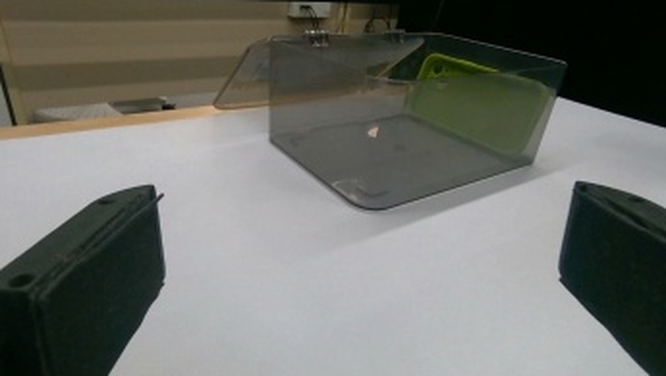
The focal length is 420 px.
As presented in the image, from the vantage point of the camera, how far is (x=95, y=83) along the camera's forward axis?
1305 millimetres

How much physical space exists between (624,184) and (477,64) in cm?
18.1

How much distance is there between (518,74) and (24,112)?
1411 mm

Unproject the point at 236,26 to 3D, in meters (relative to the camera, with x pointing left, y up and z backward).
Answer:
(0.351, 0.589, -1.487)

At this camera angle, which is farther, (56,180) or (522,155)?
(522,155)

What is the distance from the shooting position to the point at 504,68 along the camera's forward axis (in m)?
0.42

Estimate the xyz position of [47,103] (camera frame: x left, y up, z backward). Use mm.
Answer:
(888, 264, -1252)

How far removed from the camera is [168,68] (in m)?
1.42

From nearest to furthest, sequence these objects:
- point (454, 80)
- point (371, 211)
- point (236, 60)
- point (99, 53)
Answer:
point (454, 80) < point (371, 211) < point (99, 53) < point (236, 60)

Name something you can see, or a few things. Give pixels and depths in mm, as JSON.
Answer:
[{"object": "box", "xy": [400, 116], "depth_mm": 279}]

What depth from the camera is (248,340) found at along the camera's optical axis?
198 mm

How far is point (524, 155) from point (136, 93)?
4.399 ft

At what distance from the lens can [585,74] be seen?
119.6 cm

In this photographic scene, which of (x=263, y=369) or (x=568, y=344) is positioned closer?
(x=263, y=369)

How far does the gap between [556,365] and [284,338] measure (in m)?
0.13

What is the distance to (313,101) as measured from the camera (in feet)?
1.07

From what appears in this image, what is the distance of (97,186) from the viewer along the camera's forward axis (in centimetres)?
30.7

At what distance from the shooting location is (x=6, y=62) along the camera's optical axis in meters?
1.14
